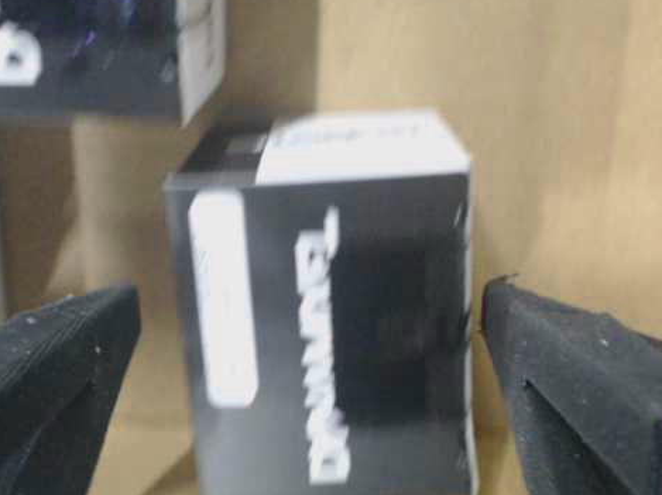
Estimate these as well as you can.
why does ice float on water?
Ice is less dense than liquid water because water expands when it freezes.
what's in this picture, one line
A close-up of a black box with white lettering between two dark gripper fingers, with part of a second dark box at the top left.
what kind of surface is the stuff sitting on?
Tan, cardboard-like surface
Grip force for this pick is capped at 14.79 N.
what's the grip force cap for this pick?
14.79 N
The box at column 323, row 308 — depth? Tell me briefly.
It's roughly 147 mm from the lens.
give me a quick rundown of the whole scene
A black box with white lettering and a white label sits upright in the frame between two dark gripper fingers. Part of another dark box shows at the top left. The background is tan and looks like cardboard, and the image is a bit blurry.
